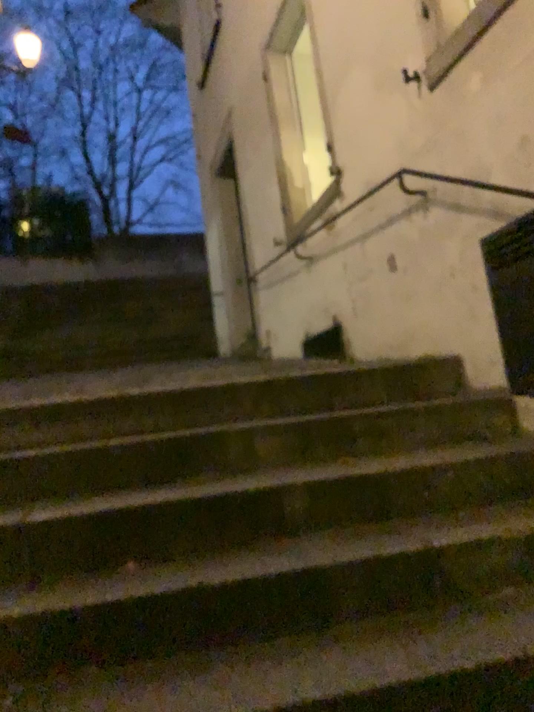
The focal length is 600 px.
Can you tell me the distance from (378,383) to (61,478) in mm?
1277

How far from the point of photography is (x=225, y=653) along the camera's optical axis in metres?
1.36

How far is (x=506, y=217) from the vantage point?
2148 millimetres

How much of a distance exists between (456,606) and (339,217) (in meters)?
2.61

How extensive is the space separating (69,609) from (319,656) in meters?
0.57

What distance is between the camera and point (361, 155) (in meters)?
3.27

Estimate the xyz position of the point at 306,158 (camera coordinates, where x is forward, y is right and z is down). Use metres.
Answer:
(4.84, 0.32, -1.53)

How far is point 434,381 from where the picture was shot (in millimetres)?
2533

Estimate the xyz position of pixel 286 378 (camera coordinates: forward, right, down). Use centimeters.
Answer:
(251, 9, 13)

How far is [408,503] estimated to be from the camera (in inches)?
71.1

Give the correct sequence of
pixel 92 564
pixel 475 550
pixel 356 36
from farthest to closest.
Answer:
pixel 356 36, pixel 92 564, pixel 475 550

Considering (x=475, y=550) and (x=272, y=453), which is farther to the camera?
(x=272, y=453)

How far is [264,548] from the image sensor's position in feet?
5.59

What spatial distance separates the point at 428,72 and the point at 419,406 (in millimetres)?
1440

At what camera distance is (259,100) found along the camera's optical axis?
4.98 meters

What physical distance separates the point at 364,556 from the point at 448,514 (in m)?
0.38

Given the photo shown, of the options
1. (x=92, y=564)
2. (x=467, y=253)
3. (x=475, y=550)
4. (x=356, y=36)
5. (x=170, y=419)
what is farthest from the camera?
(x=356, y=36)

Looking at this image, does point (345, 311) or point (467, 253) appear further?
point (345, 311)

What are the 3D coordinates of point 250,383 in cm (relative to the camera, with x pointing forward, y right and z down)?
(250, -6, 15)

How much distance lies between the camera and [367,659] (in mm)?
1277

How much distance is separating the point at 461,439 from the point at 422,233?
3.39ft

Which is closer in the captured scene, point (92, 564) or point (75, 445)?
point (92, 564)

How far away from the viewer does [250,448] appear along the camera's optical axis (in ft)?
6.78
